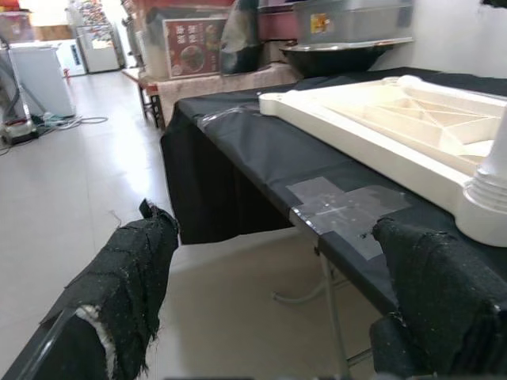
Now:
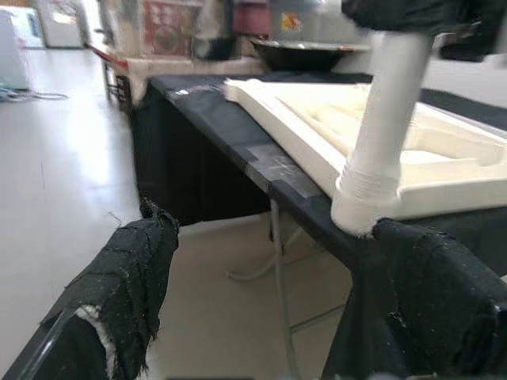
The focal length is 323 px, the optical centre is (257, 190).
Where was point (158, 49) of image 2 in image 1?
[186, 68]
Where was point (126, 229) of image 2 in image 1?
on the gripper
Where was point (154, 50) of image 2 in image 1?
[182, 70]
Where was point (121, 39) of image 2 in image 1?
[149, 63]
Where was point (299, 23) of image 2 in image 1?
[330, 23]
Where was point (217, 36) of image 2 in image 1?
[244, 46]
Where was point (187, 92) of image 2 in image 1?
[216, 116]
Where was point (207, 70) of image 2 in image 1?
[237, 83]
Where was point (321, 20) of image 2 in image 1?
[354, 17]
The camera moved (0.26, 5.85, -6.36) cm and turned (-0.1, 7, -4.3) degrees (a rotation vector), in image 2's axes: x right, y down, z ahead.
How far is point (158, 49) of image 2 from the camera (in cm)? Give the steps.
In image 1: (186, 68)
Lens distortion: small
With the camera's turn undone = (186, 68) rotated by (0.1, -7, 4.3) degrees = (153, 57)
Shift in y = 57 − 49 = 8 px, too small to triangulate
Depth by eye ≈ 121.9 cm
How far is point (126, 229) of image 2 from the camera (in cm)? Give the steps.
In image 1: it moves with the camera, so can't triangulate
Depth by eye ≈ 8.5 cm
